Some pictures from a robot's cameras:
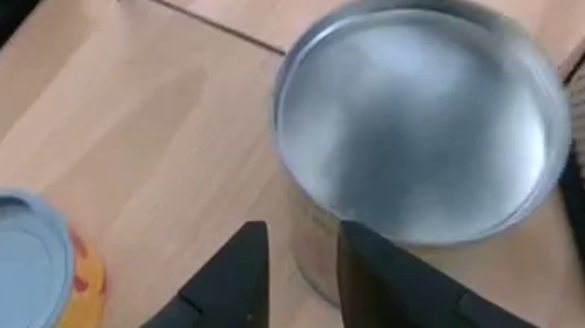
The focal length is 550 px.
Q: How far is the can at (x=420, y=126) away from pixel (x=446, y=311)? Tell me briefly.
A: 6.5 cm or so.
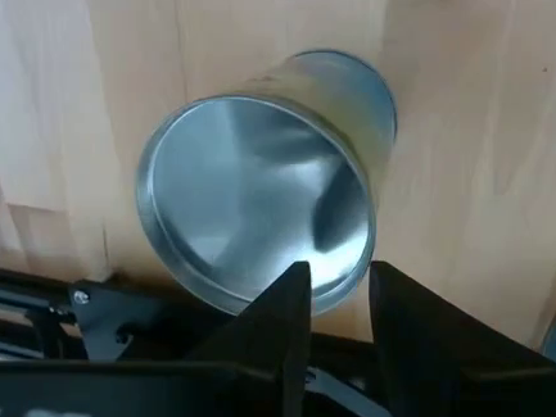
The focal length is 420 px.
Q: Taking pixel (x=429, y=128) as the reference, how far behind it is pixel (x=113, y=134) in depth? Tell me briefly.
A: Around 4.7 cm, I think.
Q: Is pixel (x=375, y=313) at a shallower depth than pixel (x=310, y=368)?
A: Yes.
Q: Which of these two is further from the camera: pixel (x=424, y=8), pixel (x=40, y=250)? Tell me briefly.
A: Looks like pixel (x=40, y=250).
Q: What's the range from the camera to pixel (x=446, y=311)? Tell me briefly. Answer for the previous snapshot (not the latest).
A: It's about 7.0 cm away.
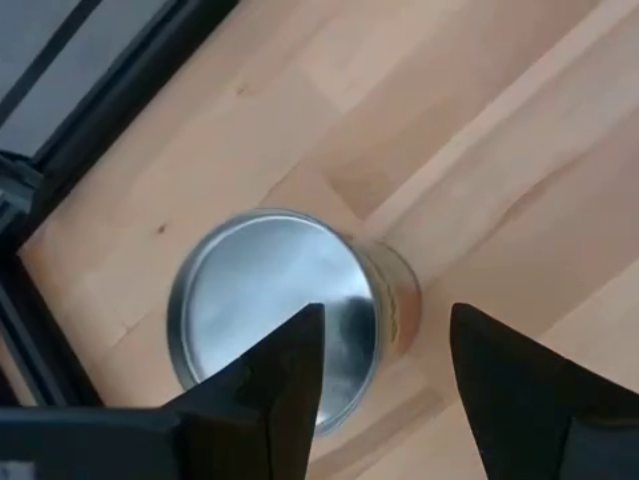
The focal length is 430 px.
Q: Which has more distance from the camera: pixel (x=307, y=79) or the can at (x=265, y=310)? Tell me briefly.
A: It would be pixel (x=307, y=79).
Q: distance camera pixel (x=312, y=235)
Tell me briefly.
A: Its depth is about 12.9 cm.
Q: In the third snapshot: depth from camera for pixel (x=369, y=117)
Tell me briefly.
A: Its depth is about 21.5 cm.
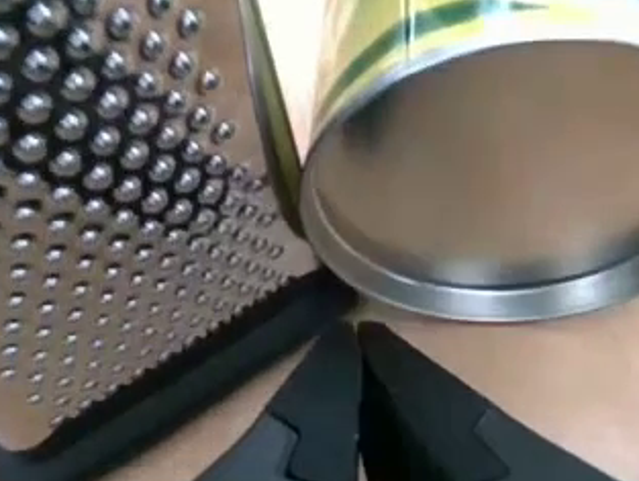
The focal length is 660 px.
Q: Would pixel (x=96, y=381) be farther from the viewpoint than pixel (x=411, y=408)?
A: Yes.
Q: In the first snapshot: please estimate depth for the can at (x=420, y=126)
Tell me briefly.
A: It's 12.8 cm away.
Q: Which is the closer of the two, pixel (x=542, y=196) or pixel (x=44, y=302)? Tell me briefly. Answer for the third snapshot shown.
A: Pixel (x=542, y=196), by the look of it.
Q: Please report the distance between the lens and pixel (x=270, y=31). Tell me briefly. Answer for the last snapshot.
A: It's about 19.5 cm away.
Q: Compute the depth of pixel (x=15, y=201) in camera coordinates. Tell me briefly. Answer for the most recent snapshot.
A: 7.9 cm or so.
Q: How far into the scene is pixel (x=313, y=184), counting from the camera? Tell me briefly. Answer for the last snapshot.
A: Estimated at 10.4 cm.
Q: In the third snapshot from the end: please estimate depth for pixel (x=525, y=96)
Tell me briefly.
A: Estimated at 16.4 cm.
